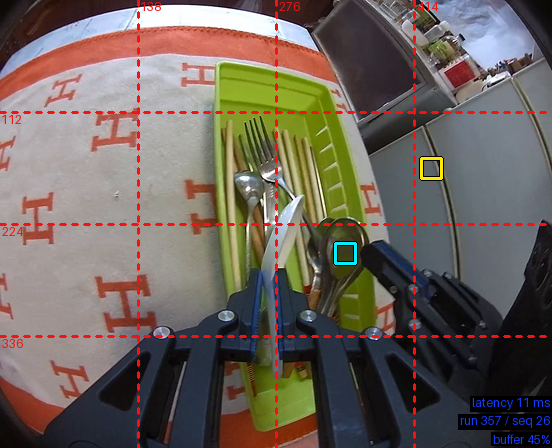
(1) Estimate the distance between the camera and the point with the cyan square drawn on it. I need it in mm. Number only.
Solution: 157
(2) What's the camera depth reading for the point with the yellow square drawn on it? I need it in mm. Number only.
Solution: 427
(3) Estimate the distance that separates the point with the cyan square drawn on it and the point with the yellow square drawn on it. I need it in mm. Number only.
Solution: 477
